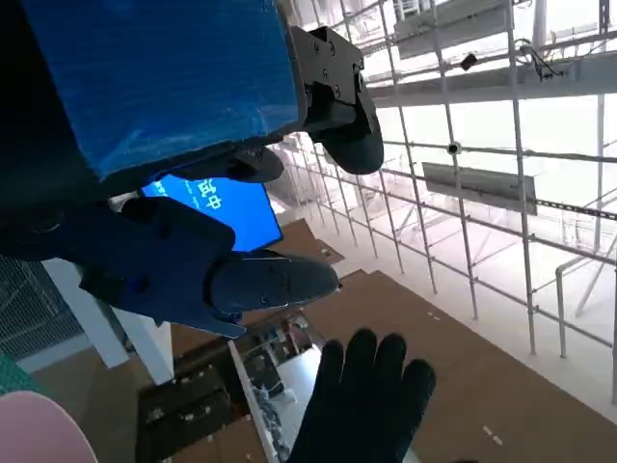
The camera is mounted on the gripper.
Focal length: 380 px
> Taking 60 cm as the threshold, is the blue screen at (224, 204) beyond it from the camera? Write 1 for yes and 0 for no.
1
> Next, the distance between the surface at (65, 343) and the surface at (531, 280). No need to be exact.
314 cm
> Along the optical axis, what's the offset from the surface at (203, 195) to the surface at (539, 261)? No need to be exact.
188 cm
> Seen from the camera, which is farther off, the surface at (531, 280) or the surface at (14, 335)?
The surface at (531, 280)
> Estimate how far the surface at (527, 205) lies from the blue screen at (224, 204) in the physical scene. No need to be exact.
249 cm
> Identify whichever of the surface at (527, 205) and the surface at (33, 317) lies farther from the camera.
The surface at (527, 205)
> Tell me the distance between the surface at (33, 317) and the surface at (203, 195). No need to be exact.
67 cm
